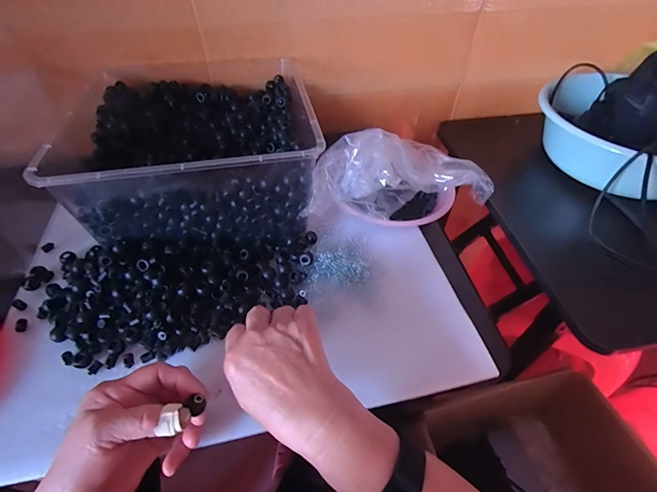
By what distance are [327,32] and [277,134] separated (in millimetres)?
221

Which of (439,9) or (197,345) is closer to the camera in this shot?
(197,345)

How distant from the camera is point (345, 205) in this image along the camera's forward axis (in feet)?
1.431

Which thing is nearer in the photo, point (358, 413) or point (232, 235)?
point (358, 413)

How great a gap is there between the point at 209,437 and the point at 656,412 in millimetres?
1100

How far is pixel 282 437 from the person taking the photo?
26.7 centimetres

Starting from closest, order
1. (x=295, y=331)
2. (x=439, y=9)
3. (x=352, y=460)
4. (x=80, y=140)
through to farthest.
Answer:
(x=352, y=460) → (x=295, y=331) → (x=80, y=140) → (x=439, y=9)

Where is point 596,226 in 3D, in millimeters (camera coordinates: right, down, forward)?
(409, -30, 546)

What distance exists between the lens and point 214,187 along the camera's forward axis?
406 mm

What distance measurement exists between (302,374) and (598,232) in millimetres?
516

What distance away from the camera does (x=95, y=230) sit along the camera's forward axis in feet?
1.332

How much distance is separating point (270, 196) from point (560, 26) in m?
0.603

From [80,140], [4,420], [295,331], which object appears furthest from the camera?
[80,140]

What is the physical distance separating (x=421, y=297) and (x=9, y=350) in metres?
0.453

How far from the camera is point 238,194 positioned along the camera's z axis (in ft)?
1.335

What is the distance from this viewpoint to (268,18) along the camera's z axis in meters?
0.549

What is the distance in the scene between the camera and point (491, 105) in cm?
71.7

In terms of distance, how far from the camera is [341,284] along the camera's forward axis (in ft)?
1.430

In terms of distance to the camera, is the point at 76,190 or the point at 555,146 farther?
the point at 555,146

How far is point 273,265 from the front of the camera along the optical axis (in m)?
0.448

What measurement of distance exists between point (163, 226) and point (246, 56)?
1.070ft

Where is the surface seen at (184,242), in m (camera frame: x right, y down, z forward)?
(-0.174, -0.004, 0.432)

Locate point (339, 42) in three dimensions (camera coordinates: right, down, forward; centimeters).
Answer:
(1.9, -34.7, 60.9)
